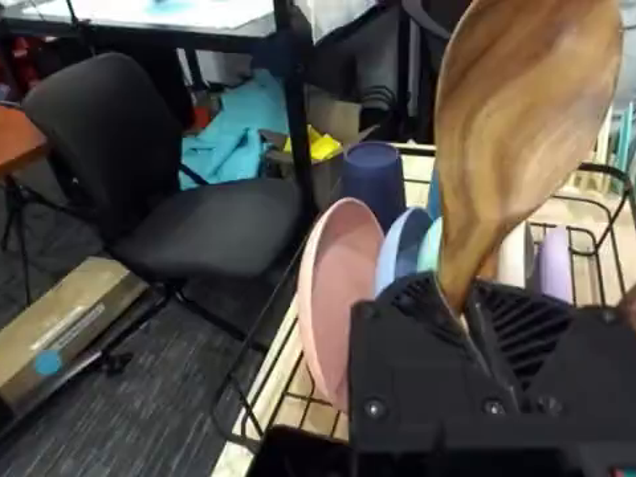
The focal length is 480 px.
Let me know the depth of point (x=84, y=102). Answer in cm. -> 117.8 cm
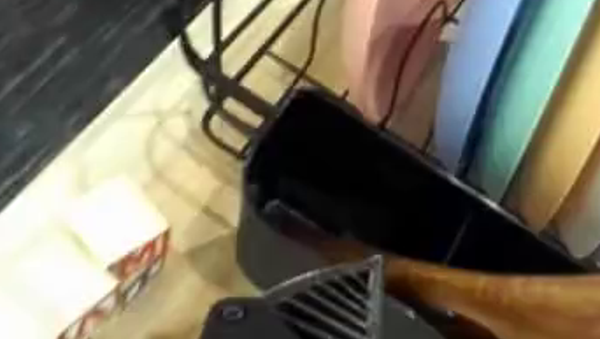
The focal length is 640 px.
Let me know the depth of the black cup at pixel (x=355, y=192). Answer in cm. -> 27.3 cm
